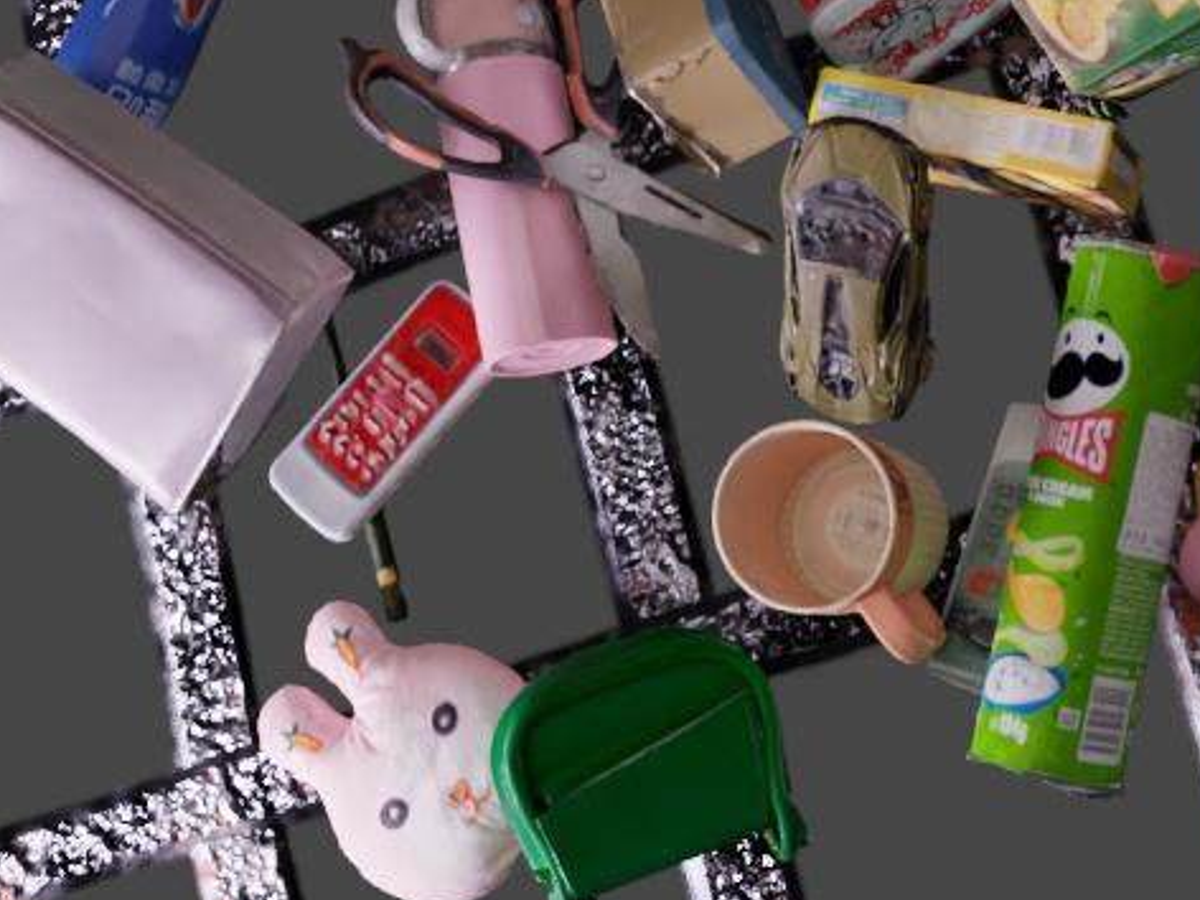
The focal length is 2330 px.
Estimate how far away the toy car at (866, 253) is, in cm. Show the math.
Edges: (857, 119), (857, 427)
True size ≈ 14.1 cm
Size in the image = 427 - 119 = 308 px
Distance from the camera = focal length · true size / size in the image = 2330 · 14.1 / 308 = 106.7 cm
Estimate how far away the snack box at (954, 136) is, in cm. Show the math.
Edges: (809, 106), (1141, 176)
True size ≈ 15.5 cm
Size in the image = √((1141 - 809)² + (176 - 106)²) = 339 px
Distance from the camera = focal length · true size / size in the image = 2330 · 15.5 / 339 = 106.5 cm
